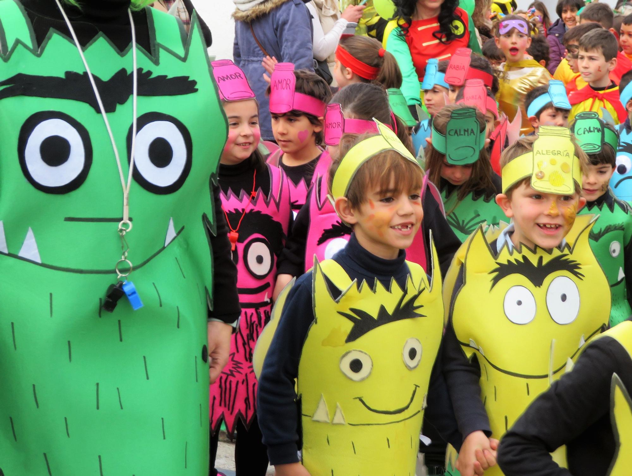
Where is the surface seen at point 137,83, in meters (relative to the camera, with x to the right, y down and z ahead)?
(-0.45, -0.39, 2.04)

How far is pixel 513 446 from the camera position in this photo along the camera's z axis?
5.53ft

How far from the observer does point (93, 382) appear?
1911mm

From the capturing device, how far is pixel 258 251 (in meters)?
3.39

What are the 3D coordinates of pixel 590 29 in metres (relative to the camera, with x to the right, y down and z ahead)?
(2.85, -2.17, 8.36)

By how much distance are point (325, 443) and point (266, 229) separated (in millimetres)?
1254

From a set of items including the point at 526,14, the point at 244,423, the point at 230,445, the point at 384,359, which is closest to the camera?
the point at 384,359

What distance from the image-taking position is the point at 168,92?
6.81 ft

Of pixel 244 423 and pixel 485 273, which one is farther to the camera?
pixel 244 423

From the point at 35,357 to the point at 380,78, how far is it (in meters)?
3.52

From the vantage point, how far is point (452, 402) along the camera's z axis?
2547mm

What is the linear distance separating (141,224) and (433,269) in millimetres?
928

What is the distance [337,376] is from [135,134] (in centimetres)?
91

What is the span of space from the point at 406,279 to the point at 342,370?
13.2 inches

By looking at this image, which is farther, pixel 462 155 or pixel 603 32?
pixel 603 32

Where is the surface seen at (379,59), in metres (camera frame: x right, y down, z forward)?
(0.40, -1.11, 5.02)

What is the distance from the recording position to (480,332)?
8.62 feet

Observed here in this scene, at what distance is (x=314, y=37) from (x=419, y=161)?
2377 millimetres

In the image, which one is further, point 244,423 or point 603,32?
point 603,32

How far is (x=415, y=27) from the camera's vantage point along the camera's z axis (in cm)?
579

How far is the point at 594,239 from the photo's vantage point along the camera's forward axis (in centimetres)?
379

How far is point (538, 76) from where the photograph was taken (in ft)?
22.1

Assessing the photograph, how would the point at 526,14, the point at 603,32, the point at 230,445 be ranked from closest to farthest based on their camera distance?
the point at 230,445
the point at 603,32
the point at 526,14
